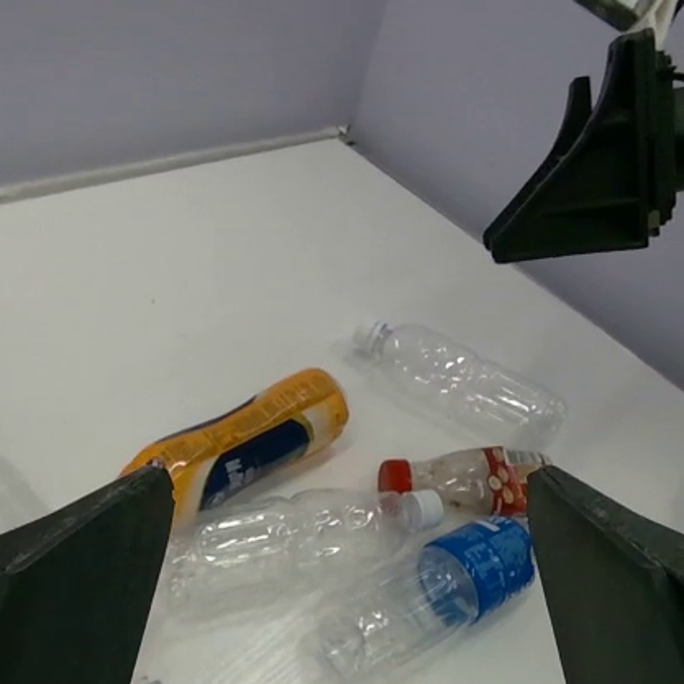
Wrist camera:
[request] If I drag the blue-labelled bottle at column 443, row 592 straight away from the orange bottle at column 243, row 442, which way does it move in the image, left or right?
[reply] right
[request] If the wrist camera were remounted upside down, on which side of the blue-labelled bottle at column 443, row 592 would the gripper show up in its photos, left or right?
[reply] right
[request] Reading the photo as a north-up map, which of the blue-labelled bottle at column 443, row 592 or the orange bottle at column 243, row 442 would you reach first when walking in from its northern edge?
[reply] the orange bottle
